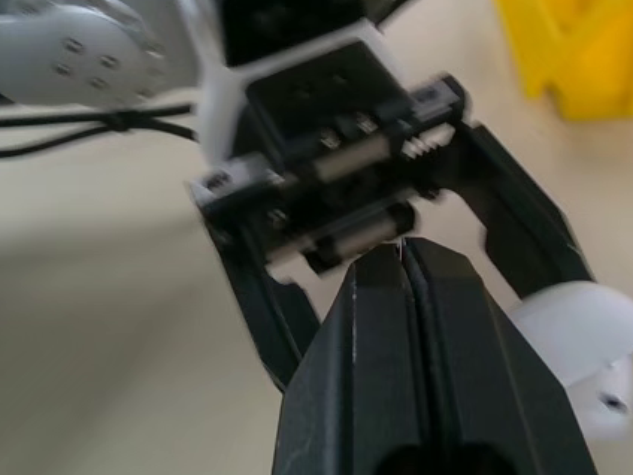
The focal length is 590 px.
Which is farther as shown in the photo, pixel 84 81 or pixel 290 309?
pixel 84 81

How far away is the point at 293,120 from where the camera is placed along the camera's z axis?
14.8cm

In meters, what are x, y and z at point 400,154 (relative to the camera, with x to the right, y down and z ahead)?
(0.023, -0.023, 0.158)

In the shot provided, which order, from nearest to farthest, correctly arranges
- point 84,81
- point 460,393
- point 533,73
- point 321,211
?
point 460,393
point 321,211
point 84,81
point 533,73

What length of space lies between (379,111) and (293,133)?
0.074 feet

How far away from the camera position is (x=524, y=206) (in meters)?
0.148

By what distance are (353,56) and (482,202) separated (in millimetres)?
54

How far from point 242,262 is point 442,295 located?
84mm

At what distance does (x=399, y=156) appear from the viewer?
0.158 meters

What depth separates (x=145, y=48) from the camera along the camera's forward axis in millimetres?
204

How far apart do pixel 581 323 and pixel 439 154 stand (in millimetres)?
65

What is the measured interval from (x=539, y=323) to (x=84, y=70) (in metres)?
0.174

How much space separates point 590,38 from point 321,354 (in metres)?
0.252

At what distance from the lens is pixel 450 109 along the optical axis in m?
0.154

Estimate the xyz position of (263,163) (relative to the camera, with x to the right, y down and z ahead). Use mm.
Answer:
(-13, -19, 152)

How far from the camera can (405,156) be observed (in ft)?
0.524

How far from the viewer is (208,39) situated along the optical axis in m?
0.146

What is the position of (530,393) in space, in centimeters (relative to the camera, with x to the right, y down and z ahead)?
(2.3, 1.7, 6.1)

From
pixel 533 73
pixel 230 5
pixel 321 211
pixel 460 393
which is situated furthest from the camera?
pixel 533 73

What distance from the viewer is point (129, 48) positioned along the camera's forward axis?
203 millimetres

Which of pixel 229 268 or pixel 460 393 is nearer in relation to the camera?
pixel 460 393

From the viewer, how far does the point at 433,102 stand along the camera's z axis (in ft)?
0.505
